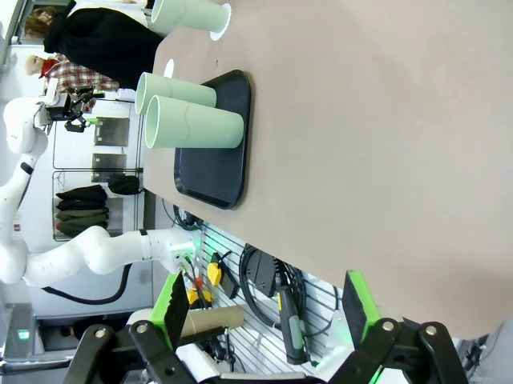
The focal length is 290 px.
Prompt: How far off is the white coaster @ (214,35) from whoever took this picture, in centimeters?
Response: Maybe 60.3 cm.

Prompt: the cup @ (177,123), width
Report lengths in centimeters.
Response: Probably around 7.3 cm.

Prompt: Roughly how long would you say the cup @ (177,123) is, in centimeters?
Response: Maybe 17.3 cm.

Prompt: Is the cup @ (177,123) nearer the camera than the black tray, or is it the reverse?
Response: The cup sits closer.

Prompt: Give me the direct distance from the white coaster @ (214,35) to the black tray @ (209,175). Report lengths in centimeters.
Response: Estimated: 33.6 cm.

